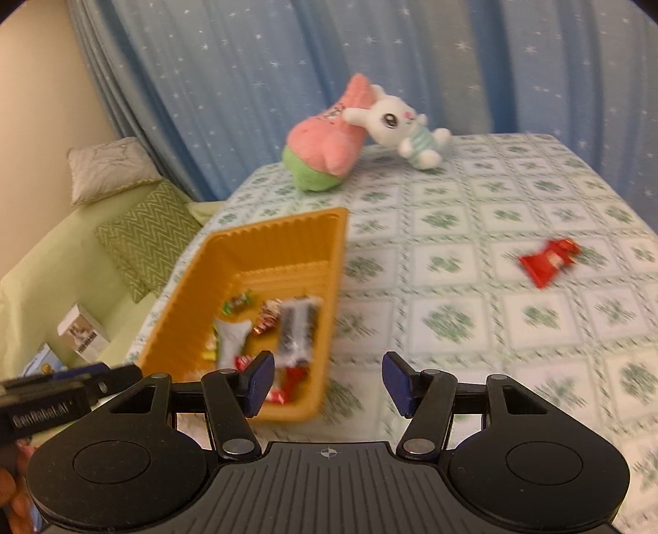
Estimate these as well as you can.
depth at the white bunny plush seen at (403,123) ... 478 millimeters
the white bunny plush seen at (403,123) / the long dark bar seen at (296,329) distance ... 403 millimeters
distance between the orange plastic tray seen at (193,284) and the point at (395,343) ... 260 millimeters
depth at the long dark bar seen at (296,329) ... 311 millimeters
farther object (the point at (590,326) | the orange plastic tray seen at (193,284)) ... the orange plastic tray seen at (193,284)
